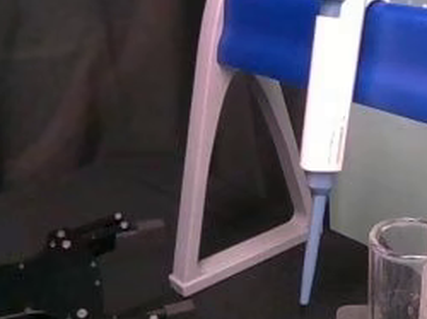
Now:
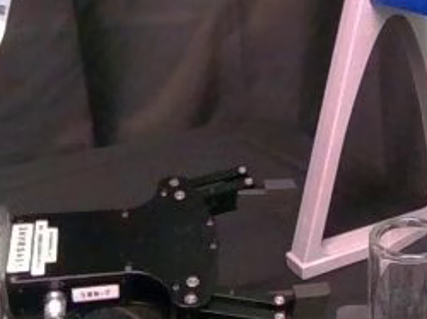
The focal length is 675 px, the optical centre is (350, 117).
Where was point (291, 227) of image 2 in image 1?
[169, 254]
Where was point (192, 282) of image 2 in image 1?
[81, 313]
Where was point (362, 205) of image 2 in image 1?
[236, 225]
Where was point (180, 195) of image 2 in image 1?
[66, 244]
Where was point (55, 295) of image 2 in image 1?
out of view
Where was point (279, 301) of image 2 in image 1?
out of view
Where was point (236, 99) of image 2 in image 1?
[117, 136]
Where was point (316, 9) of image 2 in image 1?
[185, 48]
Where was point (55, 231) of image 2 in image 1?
out of view
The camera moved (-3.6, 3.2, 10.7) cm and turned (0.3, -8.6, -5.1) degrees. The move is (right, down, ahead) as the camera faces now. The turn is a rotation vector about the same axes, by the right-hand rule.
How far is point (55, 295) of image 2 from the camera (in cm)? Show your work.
Same point in image 1: out of view, so can't triangulate
Estimated depth ≈ 30.7 cm
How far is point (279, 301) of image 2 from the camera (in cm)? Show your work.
Same point in image 1: out of view, so can't triangulate
Estimated depth ≈ 32.7 cm
